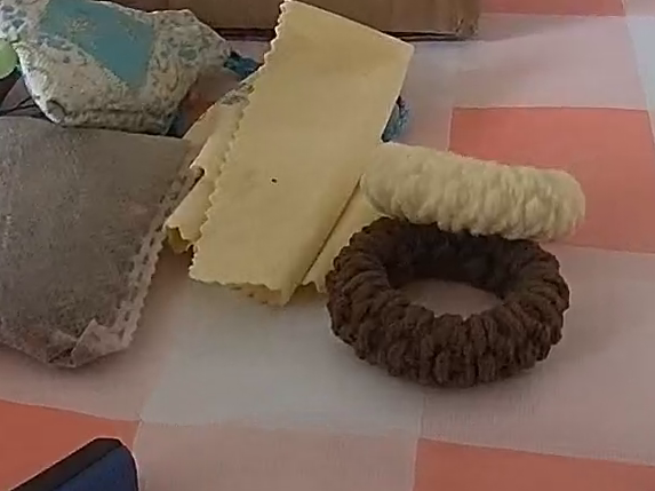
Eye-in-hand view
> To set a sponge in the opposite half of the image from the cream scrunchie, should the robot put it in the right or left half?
Left
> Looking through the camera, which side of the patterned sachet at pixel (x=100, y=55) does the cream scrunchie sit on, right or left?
Right
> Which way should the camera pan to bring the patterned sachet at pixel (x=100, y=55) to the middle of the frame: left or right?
Left
